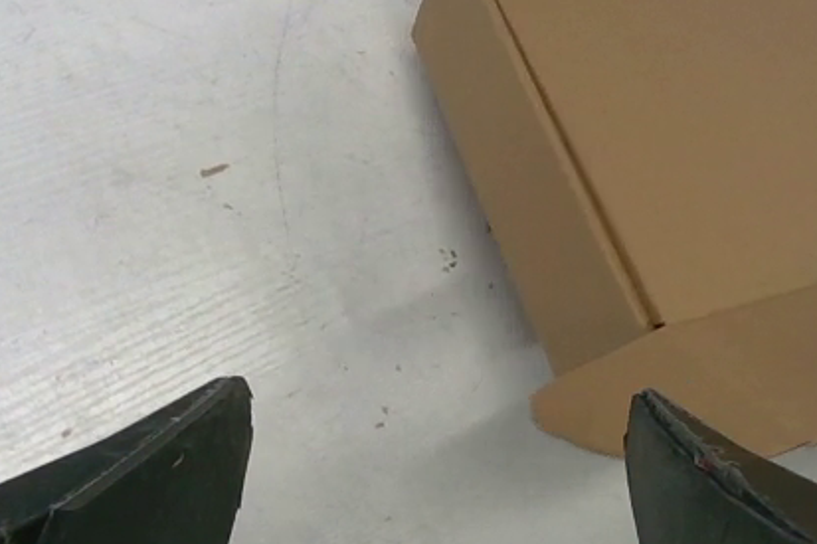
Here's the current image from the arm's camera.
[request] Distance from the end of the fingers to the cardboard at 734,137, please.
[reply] The cardboard at 734,137 is 18.9 cm away.
